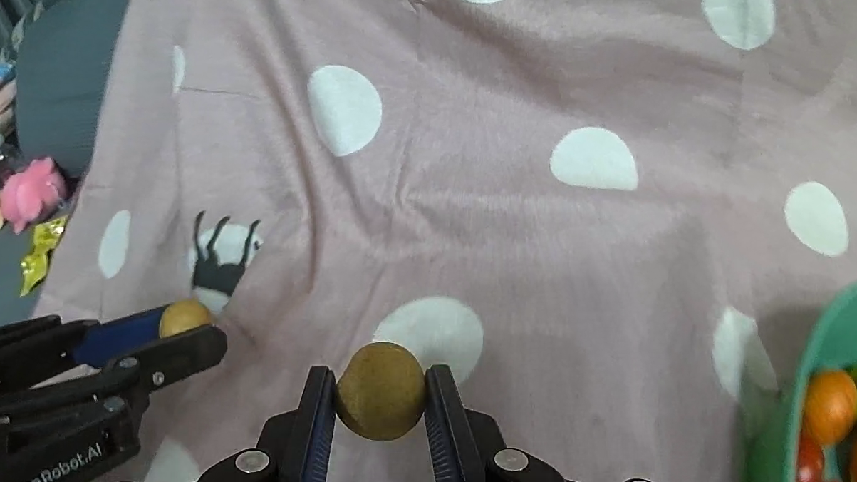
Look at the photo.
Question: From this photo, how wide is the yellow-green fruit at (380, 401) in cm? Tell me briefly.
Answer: Around 2.3 cm across.

